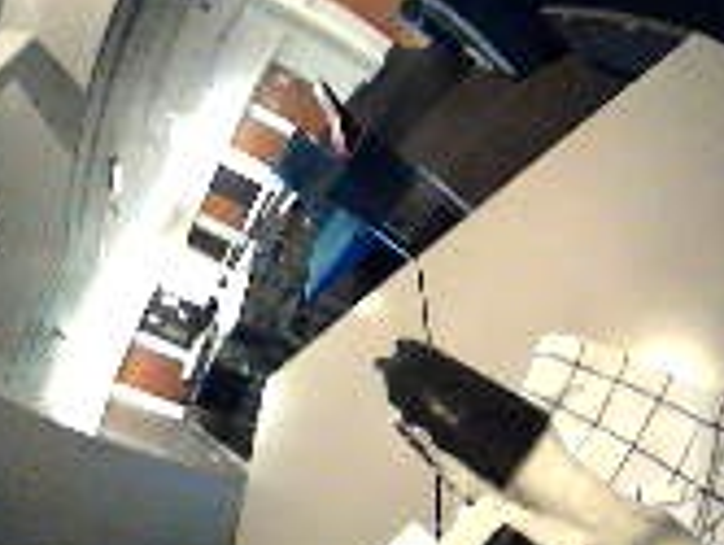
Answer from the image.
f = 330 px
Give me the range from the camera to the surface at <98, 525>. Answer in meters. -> 1.158 m
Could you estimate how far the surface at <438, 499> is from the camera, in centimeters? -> 41.2 cm
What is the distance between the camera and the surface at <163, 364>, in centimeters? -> 484.1 cm
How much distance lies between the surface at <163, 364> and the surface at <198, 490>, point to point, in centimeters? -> 395.7 cm
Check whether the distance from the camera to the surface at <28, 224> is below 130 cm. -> nope
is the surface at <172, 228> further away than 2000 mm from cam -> yep
